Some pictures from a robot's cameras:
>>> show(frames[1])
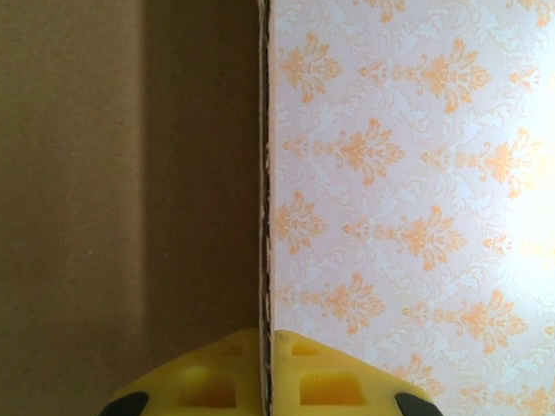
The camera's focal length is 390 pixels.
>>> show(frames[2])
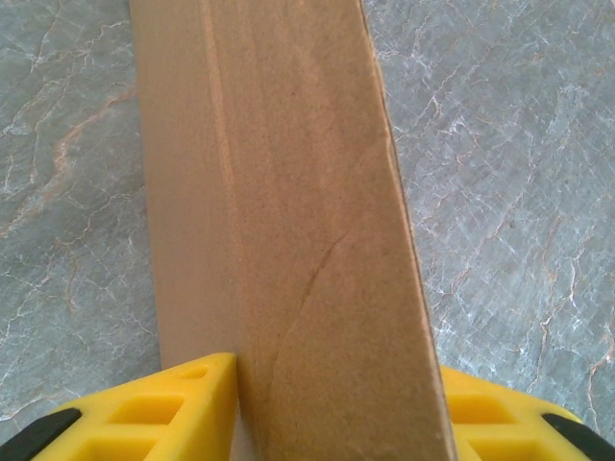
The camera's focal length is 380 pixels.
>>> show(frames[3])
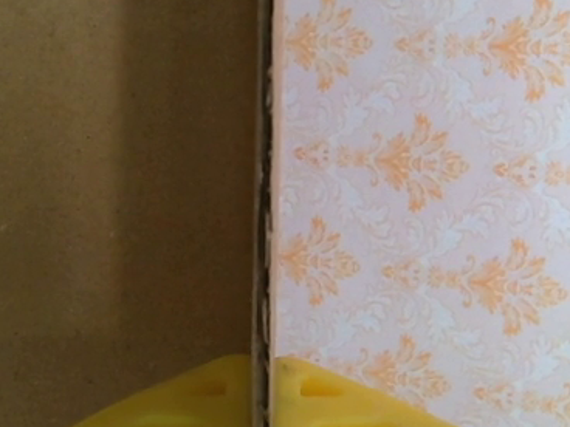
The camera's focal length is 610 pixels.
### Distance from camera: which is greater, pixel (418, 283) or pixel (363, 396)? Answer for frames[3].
pixel (418, 283)

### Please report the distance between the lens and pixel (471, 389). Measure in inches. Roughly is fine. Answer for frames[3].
16in

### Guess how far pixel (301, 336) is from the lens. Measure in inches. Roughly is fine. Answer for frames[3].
17in

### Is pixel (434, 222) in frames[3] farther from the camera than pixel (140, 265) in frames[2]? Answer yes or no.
yes

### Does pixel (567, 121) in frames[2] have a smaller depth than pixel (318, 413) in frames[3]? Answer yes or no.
no

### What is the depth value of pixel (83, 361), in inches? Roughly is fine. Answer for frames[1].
4in

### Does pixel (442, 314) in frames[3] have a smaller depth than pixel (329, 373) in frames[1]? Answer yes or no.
no

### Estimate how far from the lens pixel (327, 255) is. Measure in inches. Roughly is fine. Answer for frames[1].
15in

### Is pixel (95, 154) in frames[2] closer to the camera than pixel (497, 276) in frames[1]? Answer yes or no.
yes

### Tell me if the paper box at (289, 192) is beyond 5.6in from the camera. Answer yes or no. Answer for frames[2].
no

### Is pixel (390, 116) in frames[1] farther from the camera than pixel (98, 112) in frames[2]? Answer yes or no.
yes

